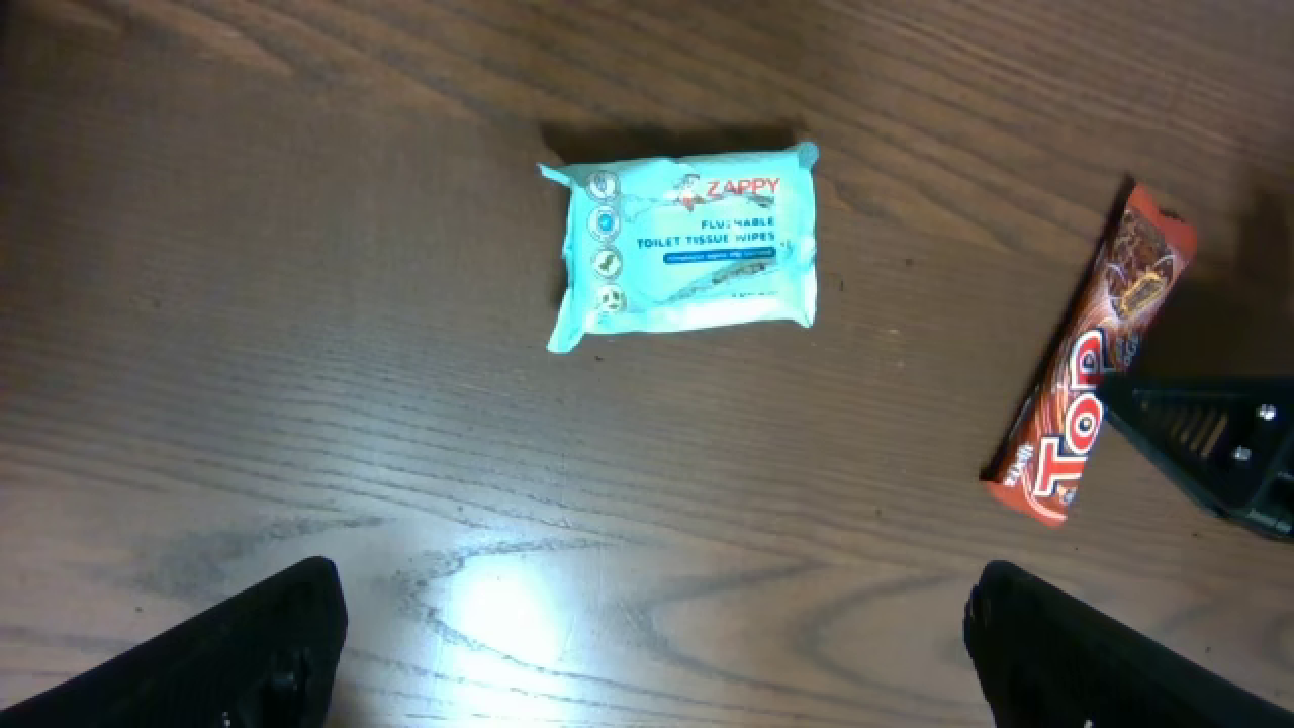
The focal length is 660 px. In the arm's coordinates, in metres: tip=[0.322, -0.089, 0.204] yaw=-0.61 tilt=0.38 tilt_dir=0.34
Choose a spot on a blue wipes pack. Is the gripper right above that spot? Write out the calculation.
Blue wipes pack: at (690, 251)
Spot straight below the gripper: (541, 371)
Gap right in the picture ≈ 0.060 m
Gap up in the picture ≈ 0.054 m
Picture right, in the arm's axes = (cos(yaw), sin(yaw)) = (cos(-0.61), sin(-0.61)) = (0.820, -0.573)
Picture up, in the arm's axes = (-sin(yaw), cos(yaw)) = (0.573, 0.820)
Move = gap right × picture right + gap up × picture up = 0.060 × (0.820, -0.573) + 0.054 × (0.573, 0.820) = (0.080, 0.010) m
Goal = tip + move = (0.322, -0.089) + (0.080, 0.010) = (0.402, -0.079) m
Distance to move = √(0.080² + 0.010²) = 0.081 m
Lined up (within 0.02 m)? 0.081 ≥ 0.02, so no
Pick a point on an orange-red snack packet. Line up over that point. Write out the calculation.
Orange-red snack packet: at (1147, 241)
Spot straight below the gripper: (541, 371)
Gap right in the picture ≈ 0.327 m
Gap up in the picture ≈ 0.066 m
Picture right, in the arm's axes = (cos(yaw), sin(yaw)) = (cos(-0.61), sin(-0.61)) = (0.820, -0.573)
Picture up, in the arm's axes = (-sin(yaw), cos(yaw)) = (0.573, 0.820)
Move = gap right × picture right + gap up × picture up = 0.327 × (0.820, -0.573) + 0.066 × (0.573, 0.820) = (0.306, -0.133) m
Goal = tip + move = (0.322, -0.089) + (0.306, -0.133) = (0.628, -0.222) m
Distance to move = √(0.306² + (-0.133)²) = 0.334 m
Lined up already (within 0.02 m)? 0.334 ≥ 0.02, so no
